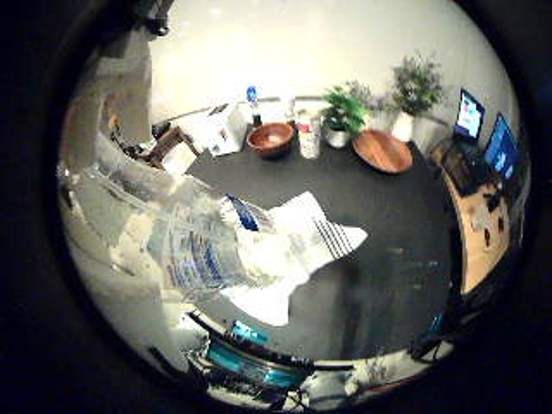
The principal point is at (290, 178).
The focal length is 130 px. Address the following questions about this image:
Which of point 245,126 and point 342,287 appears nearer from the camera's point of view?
point 342,287

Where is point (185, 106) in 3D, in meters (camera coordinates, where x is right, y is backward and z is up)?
(-0.926, -0.811, 0.591)

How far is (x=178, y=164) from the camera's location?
0.81 m

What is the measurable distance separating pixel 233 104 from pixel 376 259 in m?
0.83

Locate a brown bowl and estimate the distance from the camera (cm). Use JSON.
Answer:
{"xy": [271, 138], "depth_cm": 58.0}

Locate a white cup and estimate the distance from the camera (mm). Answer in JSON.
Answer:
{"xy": [309, 138], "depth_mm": 437}

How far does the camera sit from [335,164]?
475 millimetres

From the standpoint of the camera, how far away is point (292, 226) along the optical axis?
11.38 inches

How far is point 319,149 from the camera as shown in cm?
54.1

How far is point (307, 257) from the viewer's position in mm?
264

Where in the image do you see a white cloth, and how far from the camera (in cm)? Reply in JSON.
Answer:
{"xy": [325, 232], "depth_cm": 28.4}

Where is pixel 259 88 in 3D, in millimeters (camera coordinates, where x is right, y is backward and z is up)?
(-191, -638, 488)

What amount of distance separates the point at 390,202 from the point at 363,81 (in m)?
0.53

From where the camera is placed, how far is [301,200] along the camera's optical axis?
35.7cm

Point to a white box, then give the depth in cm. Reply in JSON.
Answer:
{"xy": [216, 125], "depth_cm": 47.4}

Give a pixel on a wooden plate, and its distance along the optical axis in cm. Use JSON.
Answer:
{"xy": [383, 152], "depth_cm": 44.1}

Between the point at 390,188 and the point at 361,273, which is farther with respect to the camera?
the point at 390,188

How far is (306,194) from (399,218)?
29.9 cm

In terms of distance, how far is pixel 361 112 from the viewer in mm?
384

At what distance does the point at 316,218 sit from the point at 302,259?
0.335 ft

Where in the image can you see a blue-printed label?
(194,245)

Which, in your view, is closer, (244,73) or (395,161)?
(395,161)

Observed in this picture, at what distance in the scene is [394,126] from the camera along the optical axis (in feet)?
1.58
